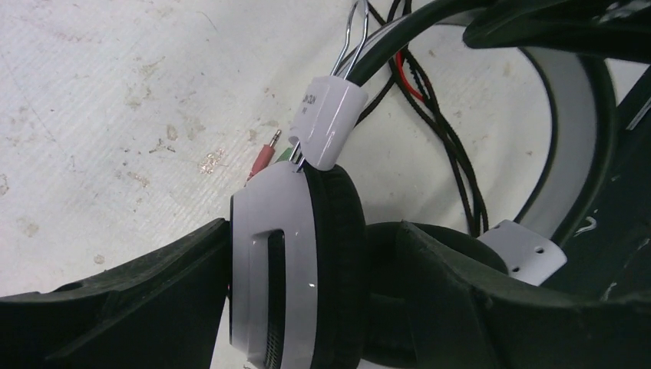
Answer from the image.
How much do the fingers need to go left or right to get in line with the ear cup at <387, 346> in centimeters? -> Right 3.1 cm
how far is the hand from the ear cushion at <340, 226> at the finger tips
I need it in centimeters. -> 3.0 cm
